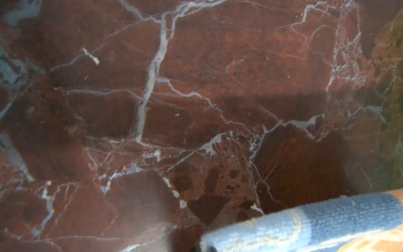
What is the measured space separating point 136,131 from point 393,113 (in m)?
0.249

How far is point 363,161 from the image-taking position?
0.206m

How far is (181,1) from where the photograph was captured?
15.2cm

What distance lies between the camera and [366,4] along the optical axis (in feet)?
0.644

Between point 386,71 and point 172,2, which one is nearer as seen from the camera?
point 172,2

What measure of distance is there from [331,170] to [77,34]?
0.226 meters

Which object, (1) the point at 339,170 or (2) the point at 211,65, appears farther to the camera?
(1) the point at 339,170

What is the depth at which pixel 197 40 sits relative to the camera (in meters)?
0.156

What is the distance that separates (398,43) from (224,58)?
184mm

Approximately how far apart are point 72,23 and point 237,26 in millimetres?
110

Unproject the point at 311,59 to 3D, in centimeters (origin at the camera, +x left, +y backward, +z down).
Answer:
(-9.3, -18.3, -5.2)

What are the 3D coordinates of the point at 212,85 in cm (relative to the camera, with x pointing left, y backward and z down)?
(-0.9, -16.0, -2.8)

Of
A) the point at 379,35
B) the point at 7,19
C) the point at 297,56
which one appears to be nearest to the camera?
the point at 7,19

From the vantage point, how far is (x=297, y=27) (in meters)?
0.178

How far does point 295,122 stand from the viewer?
182 mm

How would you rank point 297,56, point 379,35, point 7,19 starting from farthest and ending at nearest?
1. point 379,35
2. point 297,56
3. point 7,19

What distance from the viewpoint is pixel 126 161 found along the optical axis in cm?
14.6

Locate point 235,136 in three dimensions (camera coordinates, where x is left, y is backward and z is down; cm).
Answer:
(-2.7, -16.7, 0.9)

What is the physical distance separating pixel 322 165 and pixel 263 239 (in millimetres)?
125

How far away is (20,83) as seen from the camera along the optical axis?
0.420 feet

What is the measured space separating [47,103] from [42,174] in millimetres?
41

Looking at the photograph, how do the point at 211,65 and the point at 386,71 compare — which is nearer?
the point at 211,65

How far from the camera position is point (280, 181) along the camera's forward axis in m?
0.181
